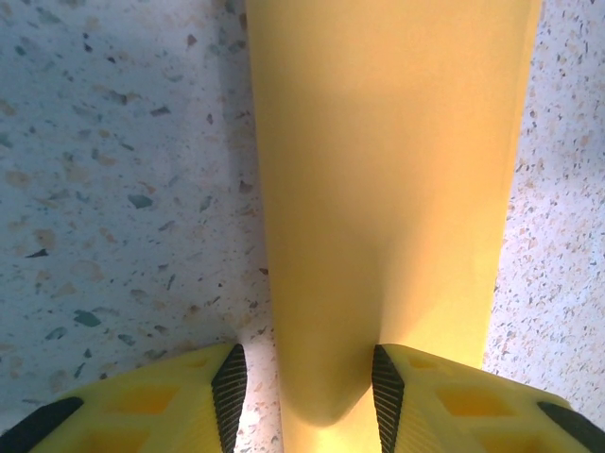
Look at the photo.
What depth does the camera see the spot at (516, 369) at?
16.0 cm

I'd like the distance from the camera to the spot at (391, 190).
9.5 cm

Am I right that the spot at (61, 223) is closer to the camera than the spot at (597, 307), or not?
yes

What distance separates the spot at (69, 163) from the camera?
6.5 cm

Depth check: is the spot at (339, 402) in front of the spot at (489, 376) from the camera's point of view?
no

